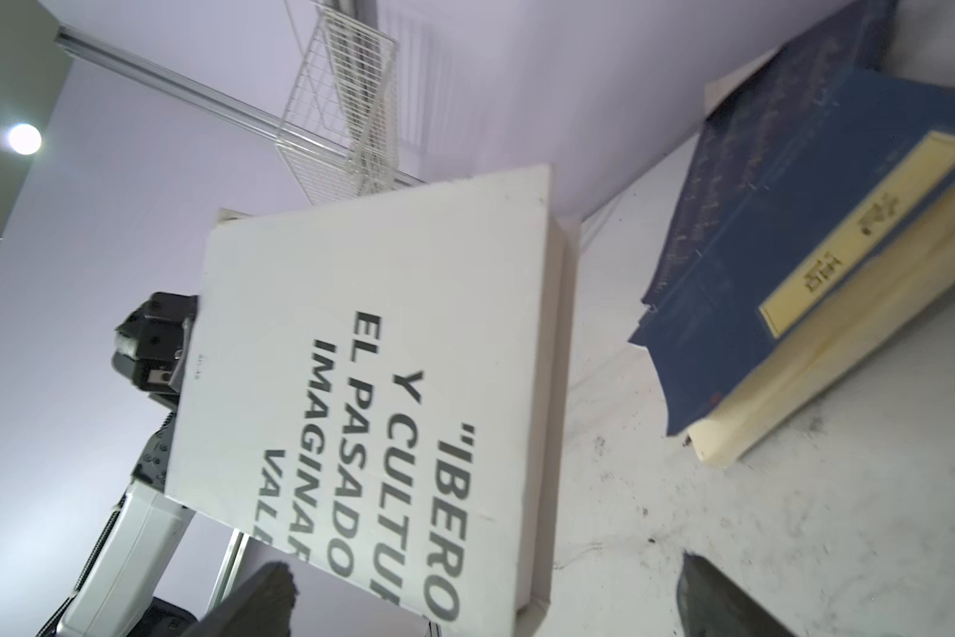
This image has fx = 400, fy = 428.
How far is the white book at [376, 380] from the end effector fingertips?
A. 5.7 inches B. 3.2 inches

B.

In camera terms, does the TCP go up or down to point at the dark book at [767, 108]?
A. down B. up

B.

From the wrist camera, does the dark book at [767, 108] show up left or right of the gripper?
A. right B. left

A.

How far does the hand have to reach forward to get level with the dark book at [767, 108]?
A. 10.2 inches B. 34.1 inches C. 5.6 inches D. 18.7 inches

A.

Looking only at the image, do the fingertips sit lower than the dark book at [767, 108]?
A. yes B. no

A.

